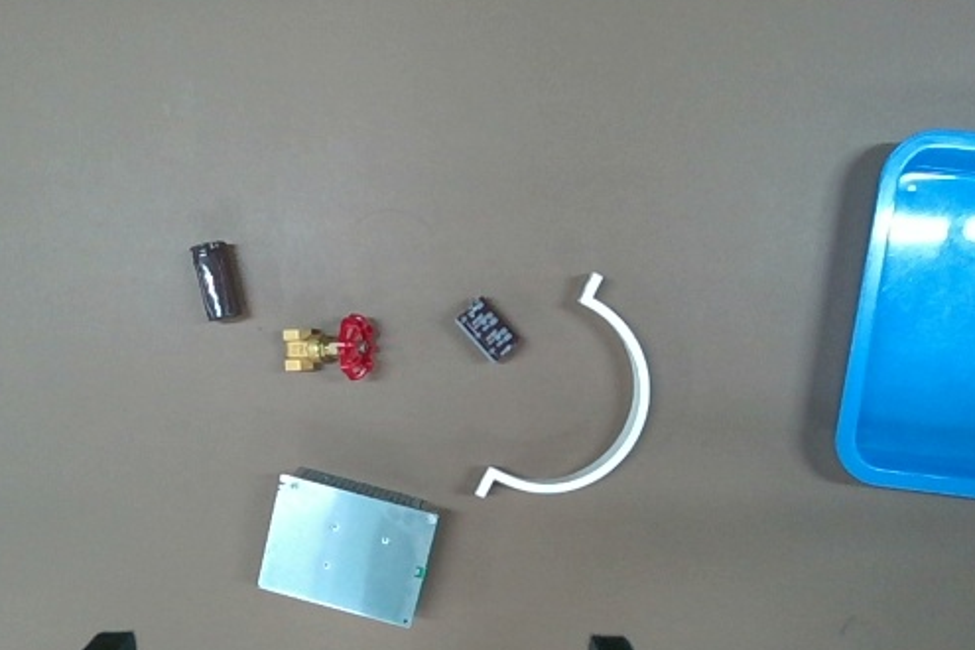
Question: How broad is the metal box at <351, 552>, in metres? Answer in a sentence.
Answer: The metal box at <351, 552> is approximately 0.130 metres in width.

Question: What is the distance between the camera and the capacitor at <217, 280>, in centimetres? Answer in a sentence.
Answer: From the viewpoint of this photo, the capacitor at <217, 280> is 61.1 centimetres away.

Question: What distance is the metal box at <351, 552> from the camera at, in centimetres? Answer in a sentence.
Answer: The metal box at <351, 552> sits 61.2 centimetres from the camera.

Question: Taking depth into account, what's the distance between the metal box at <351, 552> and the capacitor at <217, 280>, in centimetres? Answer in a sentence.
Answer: The metal box at <351, 552> and the capacitor at <217, 280> are 24.3 centimetres apart.

